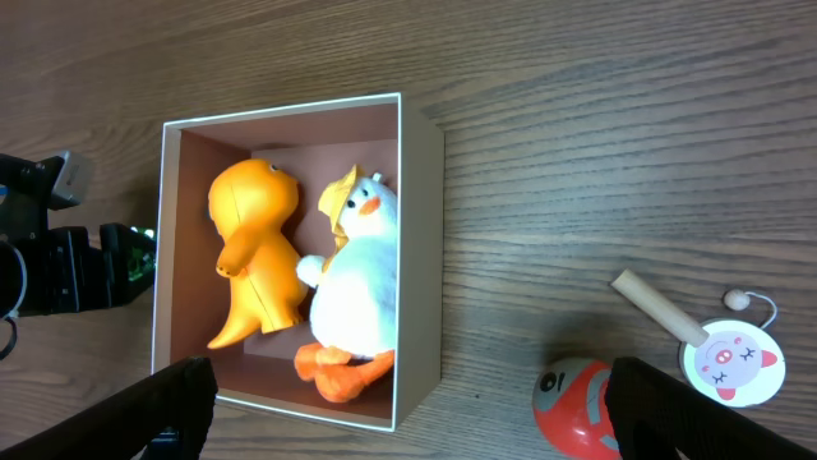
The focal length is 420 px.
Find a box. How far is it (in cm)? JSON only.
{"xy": [315, 138], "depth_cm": 33.7}
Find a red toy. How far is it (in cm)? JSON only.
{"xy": [571, 385], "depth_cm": 23.1}
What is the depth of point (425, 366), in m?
0.277
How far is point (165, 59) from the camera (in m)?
0.440
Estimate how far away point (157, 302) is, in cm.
30.0
